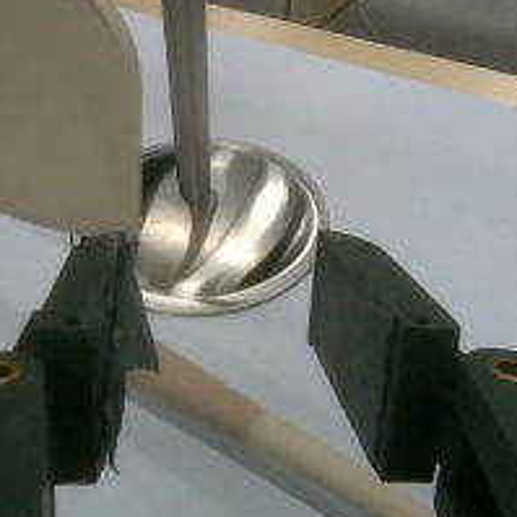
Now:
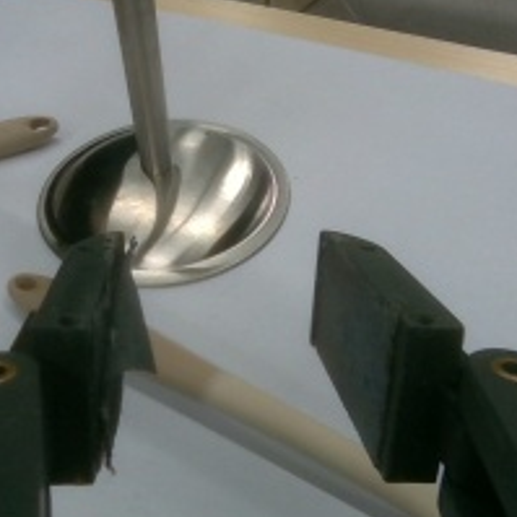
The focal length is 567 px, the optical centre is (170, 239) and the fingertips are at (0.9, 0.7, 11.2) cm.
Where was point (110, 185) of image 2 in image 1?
[143, 207]
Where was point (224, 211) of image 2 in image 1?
[259, 238]
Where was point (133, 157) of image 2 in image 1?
[169, 178]
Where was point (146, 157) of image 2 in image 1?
[186, 178]
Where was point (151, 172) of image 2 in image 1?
[190, 196]
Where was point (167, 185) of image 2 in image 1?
[203, 210]
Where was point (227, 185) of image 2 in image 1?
[260, 210]
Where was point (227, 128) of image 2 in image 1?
[260, 150]
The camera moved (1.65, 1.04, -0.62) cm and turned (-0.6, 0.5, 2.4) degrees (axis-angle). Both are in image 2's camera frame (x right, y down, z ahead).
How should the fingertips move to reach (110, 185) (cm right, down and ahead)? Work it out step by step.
In image 1: (143, 207)
Lens distortion: small
Without the rotation = (143, 207) rotated by (0.6, -0.5, -2.4) degrees = (137, 202)
Disparity in x = 137 - 110 = 27 px
Pixels from centre = 137 - 170 = -33 px
Depth = (focal length * move right - pixels from centre * move ahead) / disparity = (567 * 1.65 - (-33) * (-0.62)) / 27 = (935.55 - 20.46) / 27 = 915.09 / 27 = 33.9 cm
Right of the camera = (x - centre x) * depth / focal length = (110 - 170) * 33.9 / 567 = -3.6 cm
Down from the camera = (y - centre y) * depth / focal length = (185 - 239) * 33.9 / 567 = -3.2 cm
Offset = (right, down, depth) - fingertips = (-3.6, -3.2, 33.9) - (0.9, 0.7, 11.2) = (-4.5, -3.9, 22.7) cm
Would closing now pinch that exact spot? no
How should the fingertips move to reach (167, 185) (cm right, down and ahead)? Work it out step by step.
In image 1: (203, 210)
Lens distortion: small
Without the rotation = (203, 210) rotated by (0.6, -0.5, -2.4) degrees = (197, 203)
Disparity in x = 197 - 167 = 30 px
Pixels from centre = 197 - 170 = 27 px
Depth = (focal length * move right - pixels from centre * move ahead) / disparity = (567 * 1.65 - 27 * (-0.62)) / 30 = (935.55 - (-16.74)) / 30 = 952.29 / 30 = 31.7 cm
Right of the camera = (x - centre x) * depth / focal length = (167 - 170) * 31.7 / 567 = -0.2 cm
Down from the camera = (y - centre y) * depth / focal length = (185 - 239) * 31.7 / 567 = -3.0 cm
Offset = (right, down, depth) - fingertips = (-0.2, -3.0, 31.7) - (0.9, 0.7, 11.2) = (-1.1, -3.7, 20.5) cm
Would closing now pinch that exact spot? no
